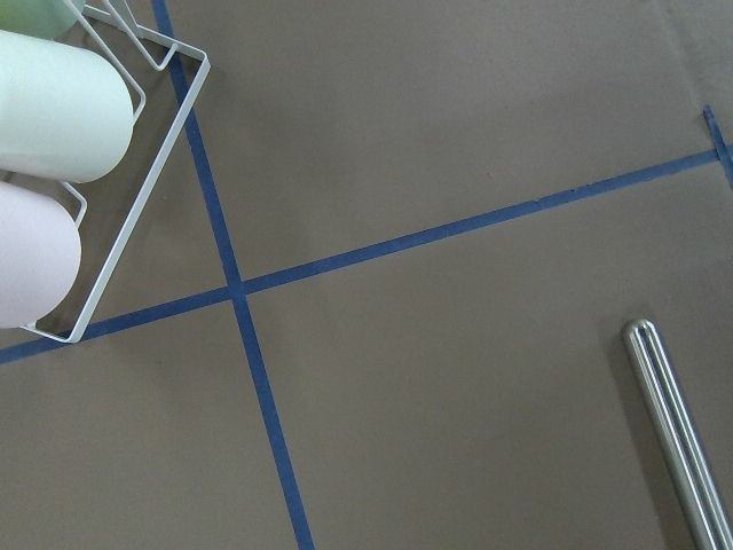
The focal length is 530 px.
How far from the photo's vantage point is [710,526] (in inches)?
14.54

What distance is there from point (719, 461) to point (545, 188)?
0.781 ft

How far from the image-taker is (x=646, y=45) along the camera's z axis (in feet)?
1.442

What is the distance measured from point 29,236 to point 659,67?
0.468 meters

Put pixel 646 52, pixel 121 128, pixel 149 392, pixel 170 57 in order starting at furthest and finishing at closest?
1. pixel 646 52
2. pixel 170 57
3. pixel 149 392
4. pixel 121 128

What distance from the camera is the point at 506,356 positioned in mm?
387

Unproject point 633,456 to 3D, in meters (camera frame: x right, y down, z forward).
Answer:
(0.192, 0.129, 0.383)

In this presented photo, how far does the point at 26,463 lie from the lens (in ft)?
1.135

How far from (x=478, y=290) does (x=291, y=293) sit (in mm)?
136

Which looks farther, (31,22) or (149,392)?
(149,392)

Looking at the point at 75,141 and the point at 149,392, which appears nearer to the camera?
the point at 75,141

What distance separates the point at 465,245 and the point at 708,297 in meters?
0.193

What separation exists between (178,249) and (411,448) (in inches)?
8.49

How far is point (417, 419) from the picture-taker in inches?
14.73

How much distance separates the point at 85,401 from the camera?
1.166 feet

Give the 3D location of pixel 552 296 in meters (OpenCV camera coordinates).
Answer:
(0.138, 0.013, 0.397)

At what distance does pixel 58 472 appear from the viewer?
34.7 cm

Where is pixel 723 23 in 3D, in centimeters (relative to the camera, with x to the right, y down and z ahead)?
(30.4, -21.7, 45.0)

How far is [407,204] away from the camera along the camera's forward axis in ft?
1.308

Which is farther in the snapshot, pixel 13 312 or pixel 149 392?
pixel 149 392

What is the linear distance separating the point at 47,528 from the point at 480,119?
16.38 inches

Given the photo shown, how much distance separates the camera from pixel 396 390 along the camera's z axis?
376mm

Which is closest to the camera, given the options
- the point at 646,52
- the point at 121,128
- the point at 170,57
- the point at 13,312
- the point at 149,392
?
the point at 13,312
